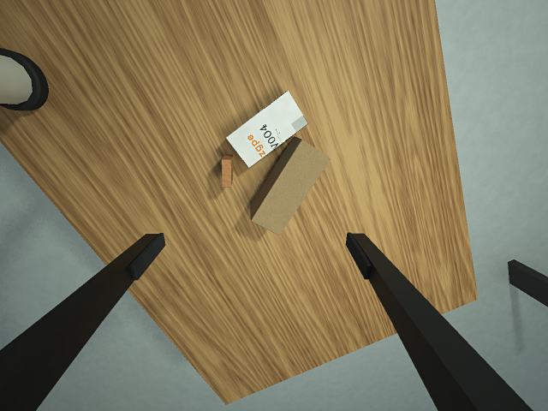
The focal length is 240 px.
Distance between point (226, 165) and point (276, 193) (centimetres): 10.1
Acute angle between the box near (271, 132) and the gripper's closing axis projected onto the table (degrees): 35
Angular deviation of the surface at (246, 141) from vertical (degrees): 90
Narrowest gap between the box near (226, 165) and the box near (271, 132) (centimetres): 1.4
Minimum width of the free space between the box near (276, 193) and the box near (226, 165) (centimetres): 6.2
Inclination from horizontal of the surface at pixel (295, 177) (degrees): 0
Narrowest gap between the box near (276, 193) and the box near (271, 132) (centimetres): 0.9
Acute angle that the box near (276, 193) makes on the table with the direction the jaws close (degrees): 58
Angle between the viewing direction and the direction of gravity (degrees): 21
